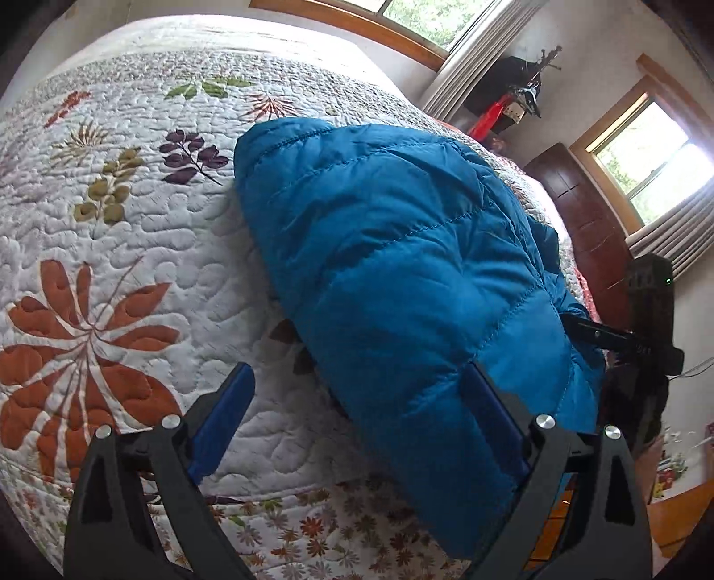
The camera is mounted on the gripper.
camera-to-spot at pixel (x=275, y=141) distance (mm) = 161
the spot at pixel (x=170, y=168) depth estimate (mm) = 169
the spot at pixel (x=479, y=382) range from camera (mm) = 97
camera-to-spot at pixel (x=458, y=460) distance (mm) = 106
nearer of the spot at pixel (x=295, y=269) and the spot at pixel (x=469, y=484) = spot at pixel (x=469, y=484)
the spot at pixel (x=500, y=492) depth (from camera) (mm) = 92
